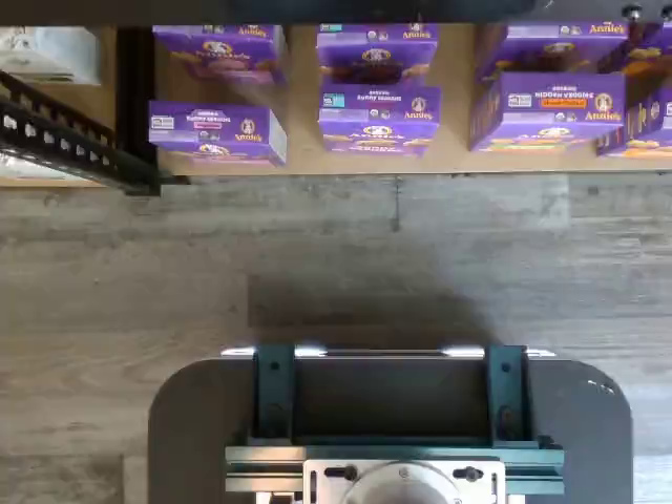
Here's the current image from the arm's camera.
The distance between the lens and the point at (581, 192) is 40.1 in.
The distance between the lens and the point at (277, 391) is 26.1 in.
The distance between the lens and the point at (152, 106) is 29.1 in.
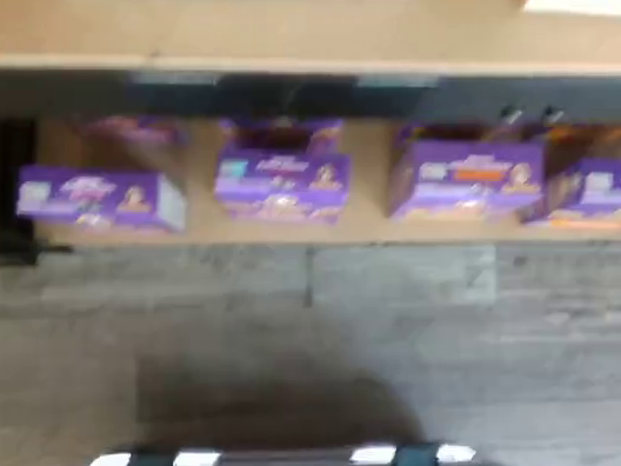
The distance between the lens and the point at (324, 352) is 40.3 in.
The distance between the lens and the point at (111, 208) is 29.5 in.
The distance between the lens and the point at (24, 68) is 11.8 in.
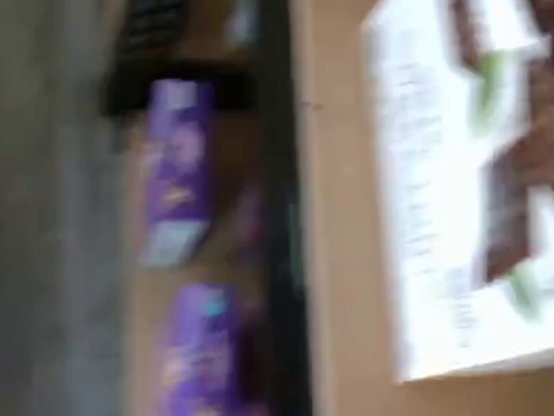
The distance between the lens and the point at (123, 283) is 41.3 in.
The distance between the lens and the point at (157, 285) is 38.7 in.
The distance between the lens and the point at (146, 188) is 35.4 in.
